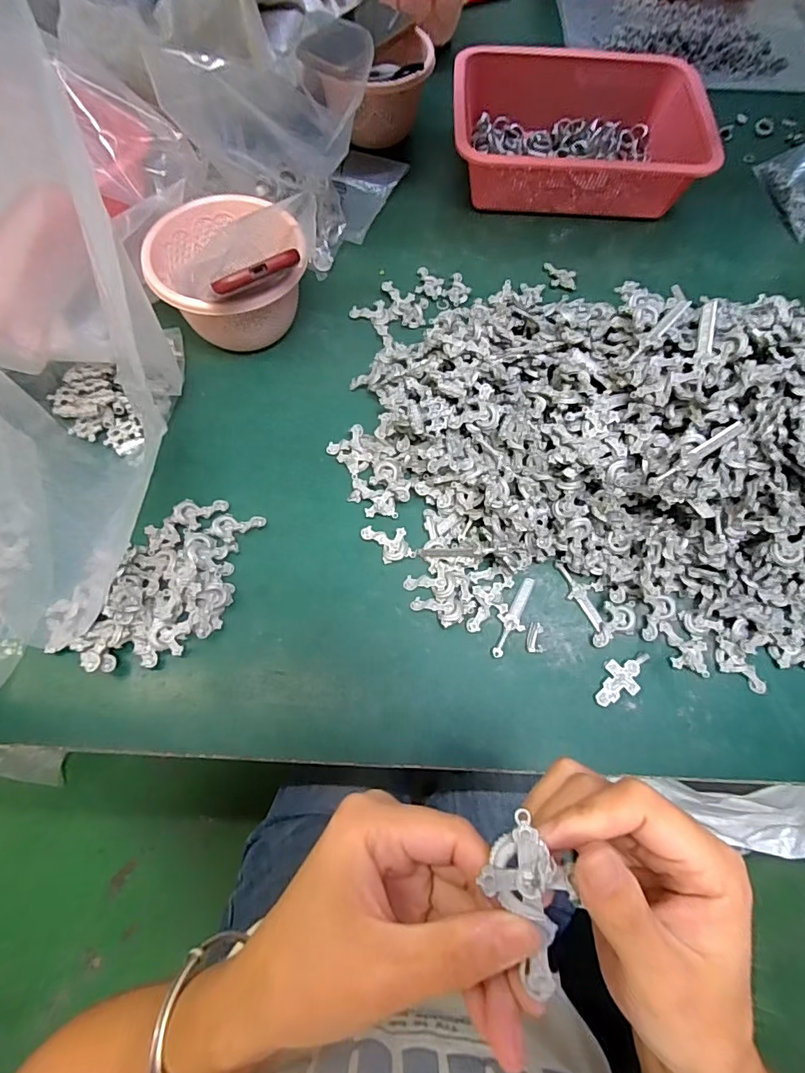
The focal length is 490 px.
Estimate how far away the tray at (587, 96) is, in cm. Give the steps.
Opposite edges: (452, 128), (722, 143)
Physical size ≈ 34.2 cm
Size in pixels = √((722 - 452)² + (143 - 128)²) = 270 px
Depth = focal length × physical size / size in pixels = 490 × 34.2 / 270 = 62.1 cm
